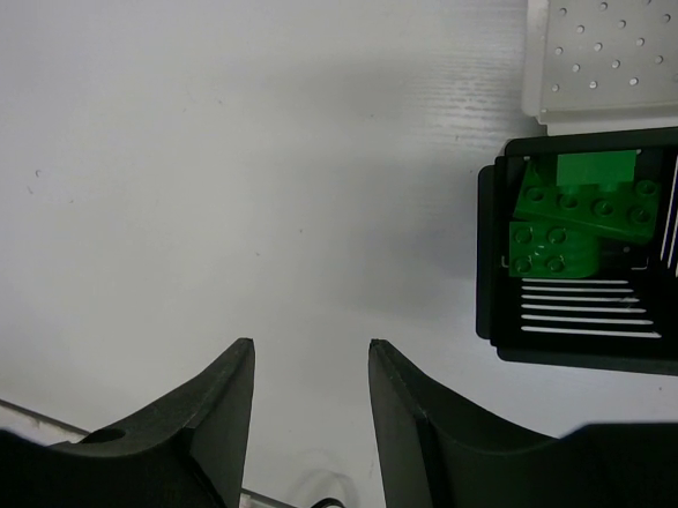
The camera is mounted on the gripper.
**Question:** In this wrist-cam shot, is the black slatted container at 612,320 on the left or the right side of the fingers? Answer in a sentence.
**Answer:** Aligning the TCP with the black slatted container at 612,320 requires a shift to the right.

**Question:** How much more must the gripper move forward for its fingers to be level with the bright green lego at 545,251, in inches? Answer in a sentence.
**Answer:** Measured along the approach axis, the fingertips are short of the bright green lego at 545,251 by 3.5 inches.

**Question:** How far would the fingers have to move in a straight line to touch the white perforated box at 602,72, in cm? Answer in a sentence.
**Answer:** Measured from the fingertips, the white perforated box at 602,72 is 20.3 centimetres away.

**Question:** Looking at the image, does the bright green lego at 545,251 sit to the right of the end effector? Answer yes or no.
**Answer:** yes

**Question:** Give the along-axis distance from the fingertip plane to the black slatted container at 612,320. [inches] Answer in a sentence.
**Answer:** The axial distance from the jaws to the black slatted container at 612,320 is 1.2 inches.

